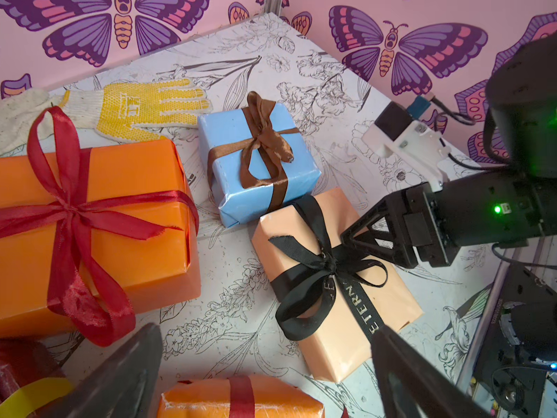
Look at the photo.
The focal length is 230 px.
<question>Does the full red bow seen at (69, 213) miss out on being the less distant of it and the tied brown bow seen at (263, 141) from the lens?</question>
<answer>no</answer>
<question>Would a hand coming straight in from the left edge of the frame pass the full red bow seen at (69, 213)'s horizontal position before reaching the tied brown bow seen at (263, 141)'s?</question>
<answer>yes</answer>
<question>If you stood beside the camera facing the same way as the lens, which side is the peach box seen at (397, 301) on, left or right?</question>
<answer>right</answer>
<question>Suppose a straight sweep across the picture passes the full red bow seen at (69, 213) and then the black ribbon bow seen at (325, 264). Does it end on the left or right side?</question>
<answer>right</answer>
